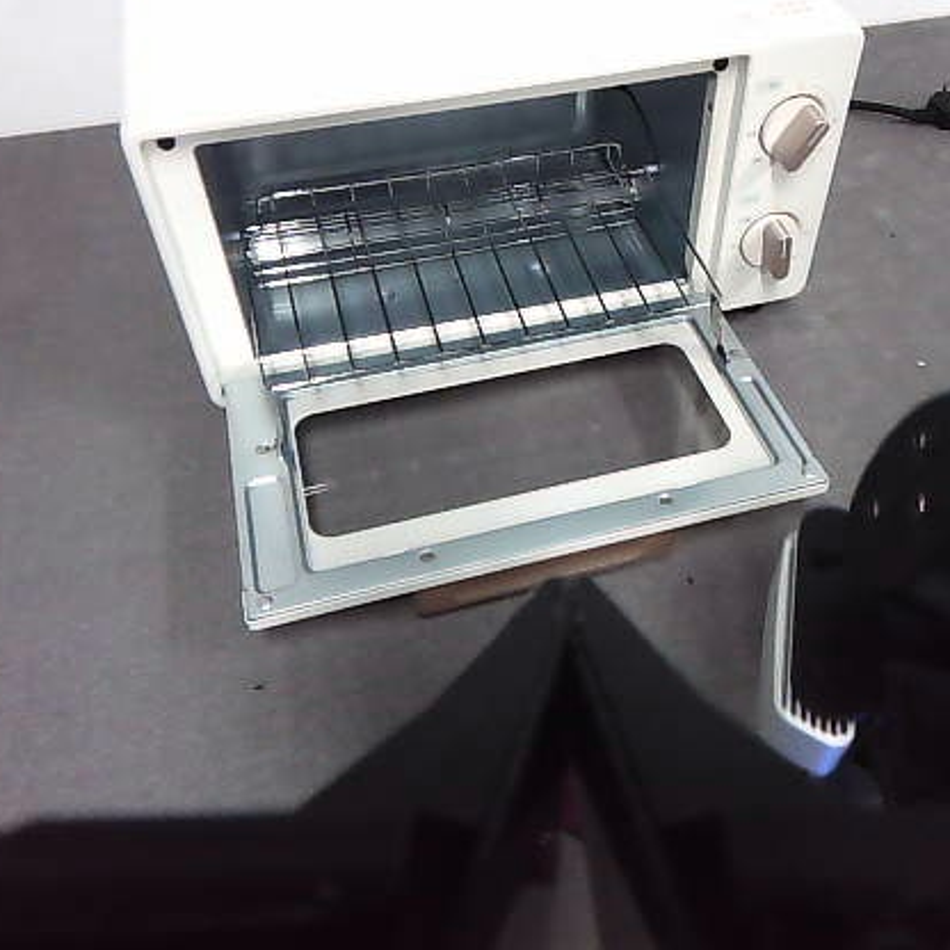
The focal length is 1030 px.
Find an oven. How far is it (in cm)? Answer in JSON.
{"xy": [471, 160], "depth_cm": 70.9}
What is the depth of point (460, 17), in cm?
52.3
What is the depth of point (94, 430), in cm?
60.6
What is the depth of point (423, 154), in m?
0.703
